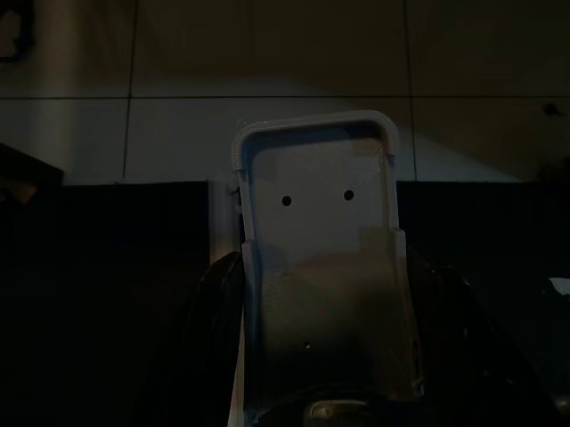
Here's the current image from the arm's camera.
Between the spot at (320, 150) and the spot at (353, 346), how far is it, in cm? 5.8 cm
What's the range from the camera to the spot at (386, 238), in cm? 10.6 cm
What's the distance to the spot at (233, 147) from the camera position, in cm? 11.1 cm
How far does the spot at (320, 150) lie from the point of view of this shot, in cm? 11.1 cm
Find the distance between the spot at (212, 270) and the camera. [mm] 94 mm
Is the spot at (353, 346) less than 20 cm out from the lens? yes
